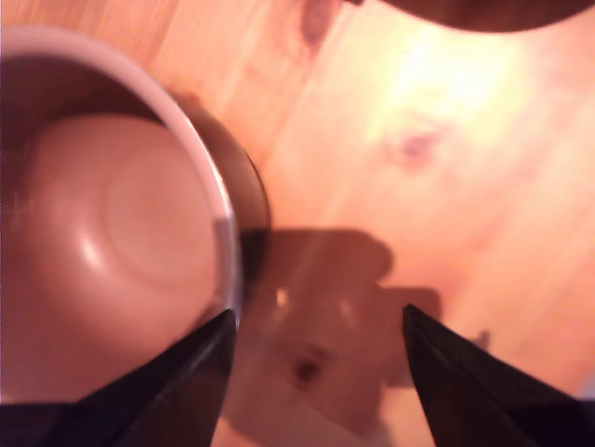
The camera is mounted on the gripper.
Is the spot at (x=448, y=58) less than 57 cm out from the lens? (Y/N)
Y
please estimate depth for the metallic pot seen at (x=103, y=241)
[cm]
Maybe 27.1 cm.
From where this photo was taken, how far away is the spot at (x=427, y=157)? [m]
Estimated at 0.248 m.
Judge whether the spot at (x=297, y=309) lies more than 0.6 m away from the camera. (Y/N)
N
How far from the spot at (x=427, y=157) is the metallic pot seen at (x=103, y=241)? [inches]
It comes to 8.2 in.
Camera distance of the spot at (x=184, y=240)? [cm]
Its depth is about 26.8 cm.
